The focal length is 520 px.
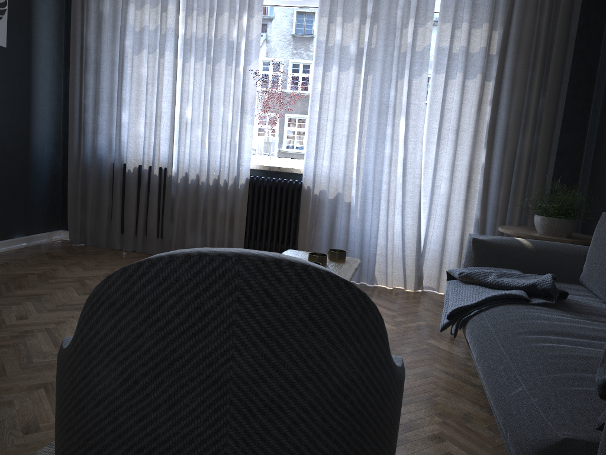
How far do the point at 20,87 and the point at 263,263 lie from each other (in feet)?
14.0

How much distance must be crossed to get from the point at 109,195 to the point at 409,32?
9.04ft

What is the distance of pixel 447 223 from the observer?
393cm

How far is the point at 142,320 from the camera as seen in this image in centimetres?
67

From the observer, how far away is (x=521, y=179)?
149 inches

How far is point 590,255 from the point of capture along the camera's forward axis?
246 centimetres

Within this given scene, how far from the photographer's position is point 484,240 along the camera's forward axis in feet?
9.23

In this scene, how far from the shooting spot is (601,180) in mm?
3496

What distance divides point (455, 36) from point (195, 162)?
86.1 inches

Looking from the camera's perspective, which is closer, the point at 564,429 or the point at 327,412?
the point at 327,412

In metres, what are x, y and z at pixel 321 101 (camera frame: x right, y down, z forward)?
(0.14, -1.02, 3.97)

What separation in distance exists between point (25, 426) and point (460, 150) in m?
3.22

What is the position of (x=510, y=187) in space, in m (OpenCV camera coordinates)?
(1.50, -0.35, 3.80)

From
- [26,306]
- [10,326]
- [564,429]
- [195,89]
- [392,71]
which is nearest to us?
[564,429]

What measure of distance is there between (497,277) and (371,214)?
168cm

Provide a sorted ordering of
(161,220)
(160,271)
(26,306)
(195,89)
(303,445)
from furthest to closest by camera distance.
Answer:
(161,220), (195,89), (26,306), (303,445), (160,271)

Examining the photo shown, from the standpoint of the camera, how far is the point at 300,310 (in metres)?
0.66

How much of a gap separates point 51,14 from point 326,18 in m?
2.31

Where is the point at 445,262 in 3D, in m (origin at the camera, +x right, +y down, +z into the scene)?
(1.08, 0.20, 3.96)

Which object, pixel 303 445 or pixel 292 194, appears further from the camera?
pixel 292 194

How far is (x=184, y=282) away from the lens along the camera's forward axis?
63 cm

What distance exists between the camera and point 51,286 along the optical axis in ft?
10.7

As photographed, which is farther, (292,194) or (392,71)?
(292,194)
